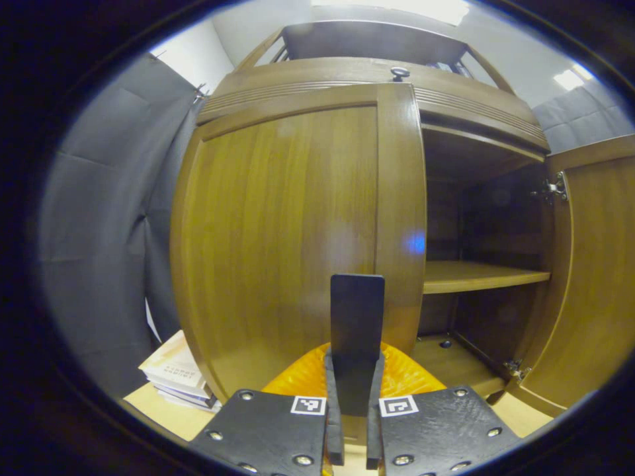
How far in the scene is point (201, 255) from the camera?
223 mm

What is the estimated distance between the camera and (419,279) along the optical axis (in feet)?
0.49

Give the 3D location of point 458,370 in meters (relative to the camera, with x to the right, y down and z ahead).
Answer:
(0.324, 0.372, 0.329)

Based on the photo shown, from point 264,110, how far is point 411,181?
19.4cm

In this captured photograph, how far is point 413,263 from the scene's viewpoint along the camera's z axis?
5.95 inches

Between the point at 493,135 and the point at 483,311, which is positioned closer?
the point at 493,135

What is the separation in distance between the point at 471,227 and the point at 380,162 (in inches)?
19.37

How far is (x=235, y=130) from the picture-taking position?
218mm

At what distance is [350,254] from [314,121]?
15.8 cm

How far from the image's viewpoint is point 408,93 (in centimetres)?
15.3

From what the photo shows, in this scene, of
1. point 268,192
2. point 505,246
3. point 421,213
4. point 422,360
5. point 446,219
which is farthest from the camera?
point 446,219

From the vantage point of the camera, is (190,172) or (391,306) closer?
(391,306)

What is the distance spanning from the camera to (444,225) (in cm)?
55.0

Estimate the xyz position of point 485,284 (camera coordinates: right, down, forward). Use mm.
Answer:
(221, 72, 211)

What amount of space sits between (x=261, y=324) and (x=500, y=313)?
1.644ft

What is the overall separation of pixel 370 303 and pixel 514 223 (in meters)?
0.43

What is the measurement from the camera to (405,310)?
0.15 meters

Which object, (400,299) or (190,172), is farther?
(190,172)

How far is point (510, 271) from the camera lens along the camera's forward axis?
0.25 m

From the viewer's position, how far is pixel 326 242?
18.2 cm

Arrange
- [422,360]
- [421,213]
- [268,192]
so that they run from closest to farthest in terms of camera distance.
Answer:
1. [421,213]
2. [268,192]
3. [422,360]

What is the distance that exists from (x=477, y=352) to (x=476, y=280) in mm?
384

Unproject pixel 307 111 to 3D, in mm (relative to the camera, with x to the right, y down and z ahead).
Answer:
(-16, -155, 192)
